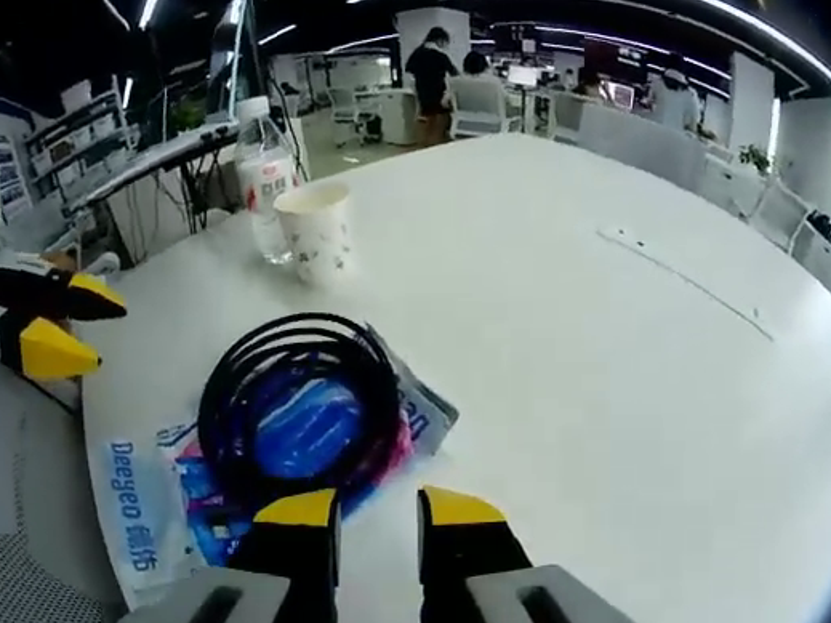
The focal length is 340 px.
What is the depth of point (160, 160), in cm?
35.6
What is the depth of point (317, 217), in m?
0.248
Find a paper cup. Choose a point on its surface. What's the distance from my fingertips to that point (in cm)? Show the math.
Where the fingertips would meet: at (397, 477), depth ≈ 12.8 cm
Paper cup: at (313, 212), depth ≈ 24.4 cm
Ahead = object depth - fingertip depth = 24.4 - 12.8 = 11.6 cm
Right of the fingertips ≈ -5.4 cm
Down from the fingertips ≈ -15.2 cm
Total distance = sqrt(ahead^2 + right^2 + down^2) = sqrt(11.6^2 + (-5.4)^2 + (-15.2)^2) = 19.9 cm
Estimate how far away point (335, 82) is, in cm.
382.6
